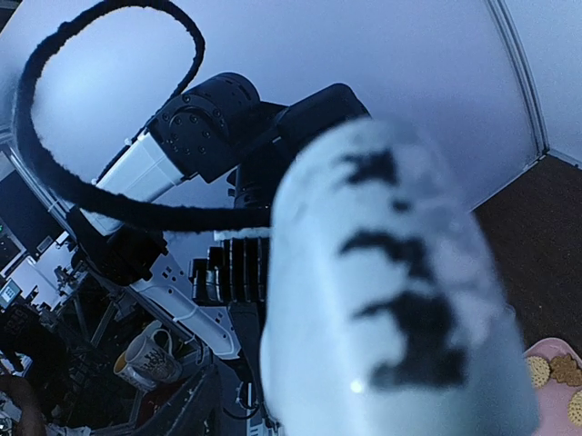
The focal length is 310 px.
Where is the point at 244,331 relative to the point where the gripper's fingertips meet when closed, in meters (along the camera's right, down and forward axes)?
(-0.032, 0.014, 0.081)

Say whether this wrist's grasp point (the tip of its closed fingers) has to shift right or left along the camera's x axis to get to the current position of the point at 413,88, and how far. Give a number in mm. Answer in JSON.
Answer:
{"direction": "right", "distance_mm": 218}

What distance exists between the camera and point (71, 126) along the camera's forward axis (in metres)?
0.49

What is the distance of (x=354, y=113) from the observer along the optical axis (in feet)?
0.65

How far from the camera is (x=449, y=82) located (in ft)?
1.68

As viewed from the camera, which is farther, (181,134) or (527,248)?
(527,248)

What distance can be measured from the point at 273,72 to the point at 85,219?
36.9 centimetres

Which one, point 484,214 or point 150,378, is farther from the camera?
point 150,378

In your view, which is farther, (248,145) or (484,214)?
(484,214)

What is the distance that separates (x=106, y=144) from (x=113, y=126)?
0.04m

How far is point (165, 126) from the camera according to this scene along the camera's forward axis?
20.7 cm

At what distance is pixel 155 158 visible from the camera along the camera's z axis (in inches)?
9.01

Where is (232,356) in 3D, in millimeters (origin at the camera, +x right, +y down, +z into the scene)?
(-98, 218, 437)

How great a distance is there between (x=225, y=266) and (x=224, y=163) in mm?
119

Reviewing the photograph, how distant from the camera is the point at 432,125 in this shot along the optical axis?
1.809 feet

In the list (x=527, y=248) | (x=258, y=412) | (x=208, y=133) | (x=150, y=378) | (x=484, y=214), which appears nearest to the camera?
(x=208, y=133)

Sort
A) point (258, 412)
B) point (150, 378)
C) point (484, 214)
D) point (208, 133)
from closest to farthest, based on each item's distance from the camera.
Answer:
point (208, 133)
point (258, 412)
point (484, 214)
point (150, 378)

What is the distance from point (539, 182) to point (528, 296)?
281 millimetres

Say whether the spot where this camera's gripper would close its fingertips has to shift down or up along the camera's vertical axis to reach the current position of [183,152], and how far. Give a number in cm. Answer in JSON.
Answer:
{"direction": "up", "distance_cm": 10.1}

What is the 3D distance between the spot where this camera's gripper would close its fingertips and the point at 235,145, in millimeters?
164

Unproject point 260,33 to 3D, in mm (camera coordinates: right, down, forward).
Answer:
(-58, -304, 450)

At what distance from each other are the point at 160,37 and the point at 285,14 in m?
0.22

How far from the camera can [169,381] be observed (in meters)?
0.69

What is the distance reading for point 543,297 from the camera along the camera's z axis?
349mm

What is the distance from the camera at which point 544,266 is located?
1.250ft

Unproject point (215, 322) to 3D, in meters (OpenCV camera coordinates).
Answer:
(-0.118, 0.157, 0.424)

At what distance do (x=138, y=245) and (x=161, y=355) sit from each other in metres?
0.48
